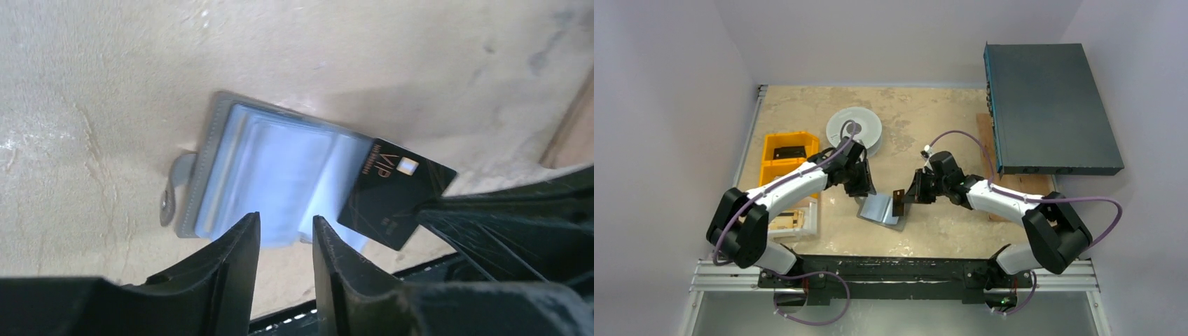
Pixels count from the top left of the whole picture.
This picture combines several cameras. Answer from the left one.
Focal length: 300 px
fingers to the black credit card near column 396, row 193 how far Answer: about 0.10 meters
